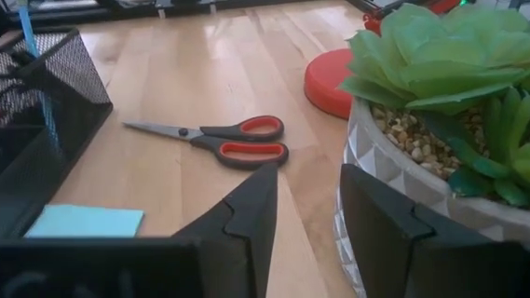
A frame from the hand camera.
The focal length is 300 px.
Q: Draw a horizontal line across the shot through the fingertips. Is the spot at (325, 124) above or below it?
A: above
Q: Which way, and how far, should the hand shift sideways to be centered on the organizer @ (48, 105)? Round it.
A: left: 23 cm
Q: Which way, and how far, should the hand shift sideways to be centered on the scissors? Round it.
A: left: 7 cm
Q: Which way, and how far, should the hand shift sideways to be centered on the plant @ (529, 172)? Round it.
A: right: 7 cm
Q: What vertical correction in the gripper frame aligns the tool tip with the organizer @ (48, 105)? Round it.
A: down: 2 cm
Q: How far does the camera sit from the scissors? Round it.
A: around 31 cm
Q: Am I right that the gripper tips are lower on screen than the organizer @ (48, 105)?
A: yes
